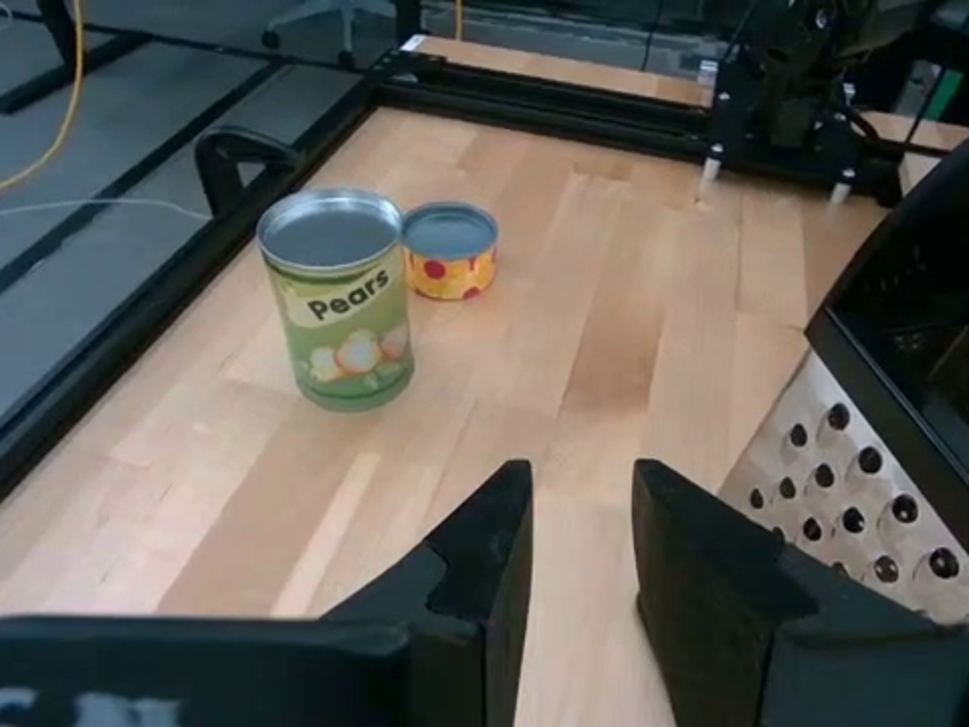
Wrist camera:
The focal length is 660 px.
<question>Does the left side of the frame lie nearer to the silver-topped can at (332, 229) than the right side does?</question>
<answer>yes</answer>
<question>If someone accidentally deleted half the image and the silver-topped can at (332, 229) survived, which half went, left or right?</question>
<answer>right</answer>
